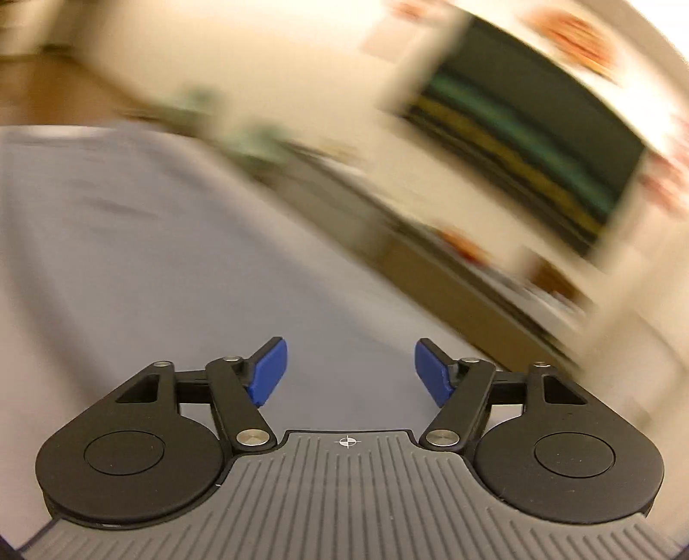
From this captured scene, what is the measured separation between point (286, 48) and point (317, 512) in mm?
2368

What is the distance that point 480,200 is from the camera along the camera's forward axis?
161.1cm

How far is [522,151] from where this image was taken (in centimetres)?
136.7

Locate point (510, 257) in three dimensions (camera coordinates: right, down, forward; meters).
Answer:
(0.887, -0.132, 1.626)

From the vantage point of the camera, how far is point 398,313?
0.509 m

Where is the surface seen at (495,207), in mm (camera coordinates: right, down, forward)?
(788, -400, 1592)

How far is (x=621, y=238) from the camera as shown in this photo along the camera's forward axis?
133.6 centimetres

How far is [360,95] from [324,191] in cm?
69.8

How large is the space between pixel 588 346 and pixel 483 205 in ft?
3.634

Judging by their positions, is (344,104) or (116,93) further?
(116,93)

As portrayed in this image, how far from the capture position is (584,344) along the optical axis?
1558 mm

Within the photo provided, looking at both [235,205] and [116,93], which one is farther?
[116,93]

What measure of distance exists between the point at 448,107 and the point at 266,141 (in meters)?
1.085

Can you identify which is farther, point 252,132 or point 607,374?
point 252,132

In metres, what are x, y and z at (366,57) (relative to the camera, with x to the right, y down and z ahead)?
(0.097, -1.345, 1.592)

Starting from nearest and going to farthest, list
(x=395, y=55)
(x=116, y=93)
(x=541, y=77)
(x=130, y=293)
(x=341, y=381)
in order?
(x=130, y=293)
(x=341, y=381)
(x=541, y=77)
(x=395, y=55)
(x=116, y=93)

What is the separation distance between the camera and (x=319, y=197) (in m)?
1.538

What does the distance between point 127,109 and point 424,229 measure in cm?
269.5

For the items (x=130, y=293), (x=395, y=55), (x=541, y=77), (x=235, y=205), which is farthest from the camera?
(x=395, y=55)

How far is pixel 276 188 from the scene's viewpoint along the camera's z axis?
5.272 ft

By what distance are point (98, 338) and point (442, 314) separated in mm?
1401

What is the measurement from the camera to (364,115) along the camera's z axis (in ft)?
5.576

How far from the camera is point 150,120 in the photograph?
2015 mm
